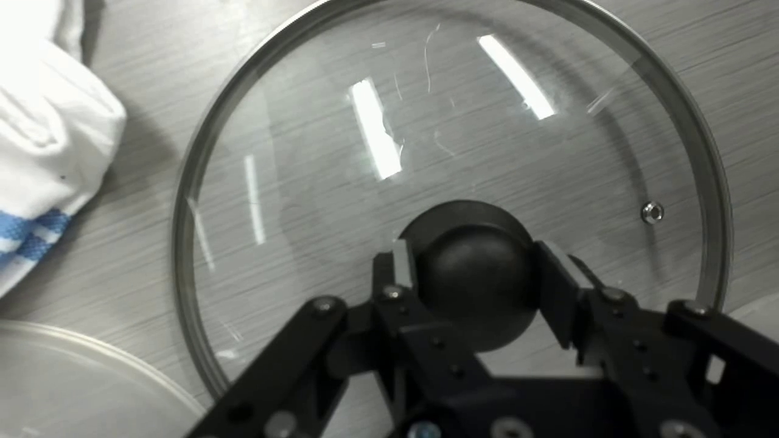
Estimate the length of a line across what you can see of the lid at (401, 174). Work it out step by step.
Real size ≈ 24.4 cm
Endpoints: (174, 215), (704, 121)
Apparent size = √((704 − 174)² + (215 − 121)²) = 538 px
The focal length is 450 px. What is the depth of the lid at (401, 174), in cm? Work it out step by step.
Distance = focal length × real size / apparent size = 450 × 24.4 / 538 = 20.4 cm
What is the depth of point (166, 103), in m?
0.193
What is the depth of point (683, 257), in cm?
22.6
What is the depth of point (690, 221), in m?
0.223
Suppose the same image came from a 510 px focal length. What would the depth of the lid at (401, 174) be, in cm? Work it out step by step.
Distance = focal length × real size / apparent size = 510 × 24.4 / 538 = 23.1 cm
